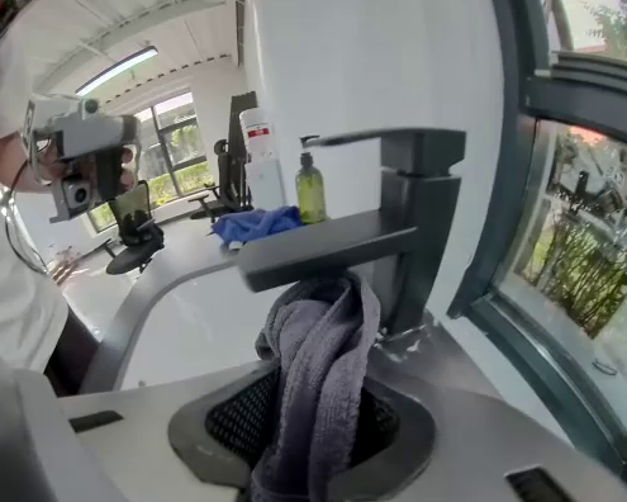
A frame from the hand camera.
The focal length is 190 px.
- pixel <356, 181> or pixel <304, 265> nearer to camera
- For pixel <356, 181> versus pixel <304, 265>, closer to the camera is pixel <304, 265>.
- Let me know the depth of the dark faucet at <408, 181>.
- From the lens, the dark faucet at <408, 181> is about 10.4 cm away.
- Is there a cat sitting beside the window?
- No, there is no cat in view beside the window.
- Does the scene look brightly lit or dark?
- Brightly lit
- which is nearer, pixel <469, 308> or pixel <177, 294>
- Of pixel <177, 294> and pixel <469, 308>, the one nearer the lens is pixel <177, 294>.
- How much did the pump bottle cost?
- The photo can't tell us what the bottle cost.
